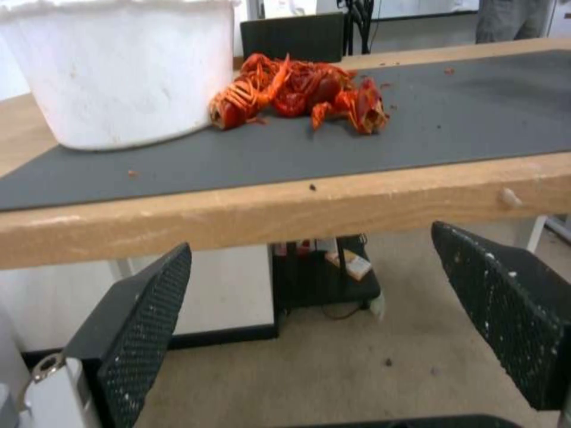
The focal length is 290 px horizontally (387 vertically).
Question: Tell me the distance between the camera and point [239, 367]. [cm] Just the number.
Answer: 103.2

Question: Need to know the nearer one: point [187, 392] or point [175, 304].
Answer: point [175, 304]

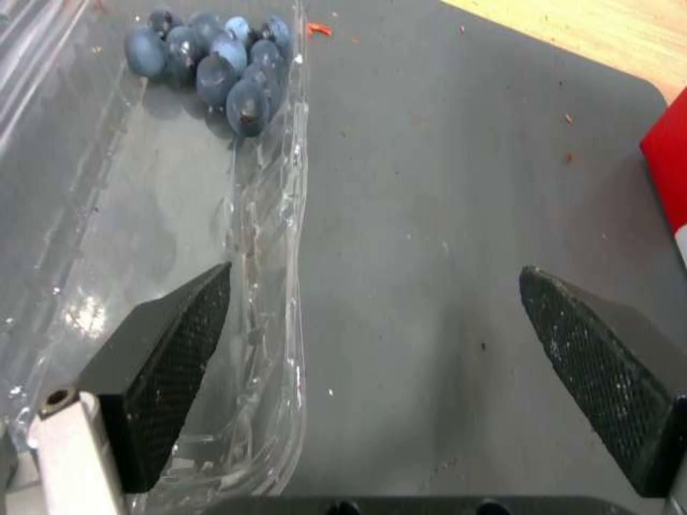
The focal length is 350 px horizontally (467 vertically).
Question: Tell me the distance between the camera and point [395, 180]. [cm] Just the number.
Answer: 18.1

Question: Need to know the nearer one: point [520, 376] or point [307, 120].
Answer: point [520, 376]

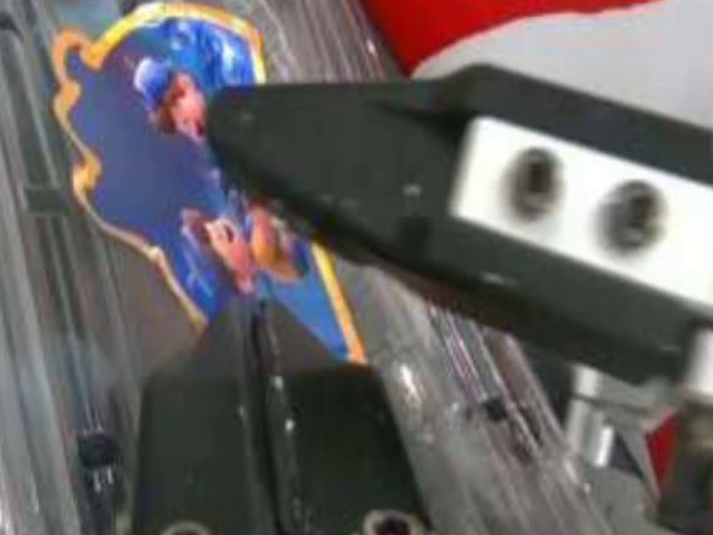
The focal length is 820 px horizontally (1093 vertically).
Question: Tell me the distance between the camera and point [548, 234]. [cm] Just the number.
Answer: 13.3

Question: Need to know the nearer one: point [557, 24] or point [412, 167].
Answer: point [412, 167]

